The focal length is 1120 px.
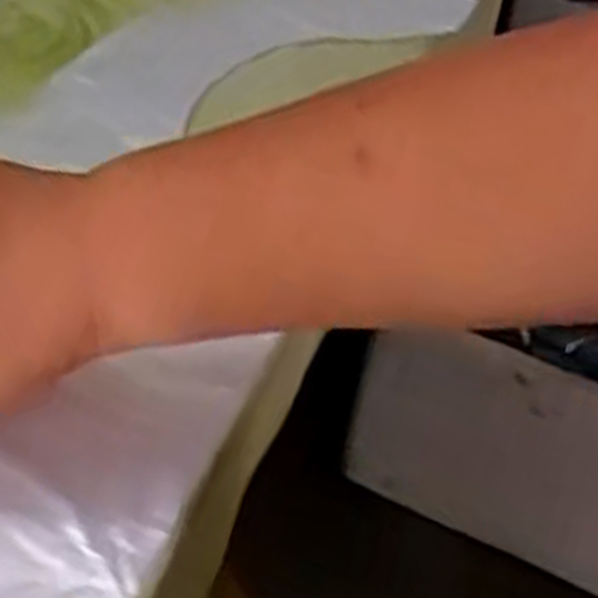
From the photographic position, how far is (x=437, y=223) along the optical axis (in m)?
0.34

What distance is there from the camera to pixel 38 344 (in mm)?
356

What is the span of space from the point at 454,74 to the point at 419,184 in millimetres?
37

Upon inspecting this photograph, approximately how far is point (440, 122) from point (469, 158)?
14 mm

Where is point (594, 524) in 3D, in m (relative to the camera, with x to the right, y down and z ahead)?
(0.274, 0.209, 1.100)

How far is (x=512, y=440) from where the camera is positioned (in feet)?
3.46

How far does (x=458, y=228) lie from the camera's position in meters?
0.34

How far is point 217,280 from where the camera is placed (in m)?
0.35

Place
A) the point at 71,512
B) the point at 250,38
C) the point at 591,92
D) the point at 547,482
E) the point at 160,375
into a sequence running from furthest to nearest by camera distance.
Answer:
the point at 547,482 → the point at 250,38 → the point at 160,375 → the point at 71,512 → the point at 591,92

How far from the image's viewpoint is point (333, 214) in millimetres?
336

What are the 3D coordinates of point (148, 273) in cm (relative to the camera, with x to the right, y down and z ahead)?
(-4.7, -0.8, 34.7)

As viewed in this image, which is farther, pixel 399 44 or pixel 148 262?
pixel 399 44

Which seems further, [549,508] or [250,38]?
[549,508]

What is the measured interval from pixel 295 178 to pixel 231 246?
2.9 centimetres

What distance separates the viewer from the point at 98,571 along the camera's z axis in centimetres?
37.9

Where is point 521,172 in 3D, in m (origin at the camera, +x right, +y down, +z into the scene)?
(0.065, -0.037, 0.332)

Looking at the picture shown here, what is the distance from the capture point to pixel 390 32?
1.995 ft

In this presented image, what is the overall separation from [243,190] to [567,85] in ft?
0.33

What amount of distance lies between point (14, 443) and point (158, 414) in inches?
2.15

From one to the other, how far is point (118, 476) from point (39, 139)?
0.637 feet

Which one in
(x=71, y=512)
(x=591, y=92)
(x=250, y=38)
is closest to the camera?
(x=591, y=92)

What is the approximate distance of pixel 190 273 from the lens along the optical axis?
13.64 inches

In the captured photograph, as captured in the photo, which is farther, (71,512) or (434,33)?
(434,33)
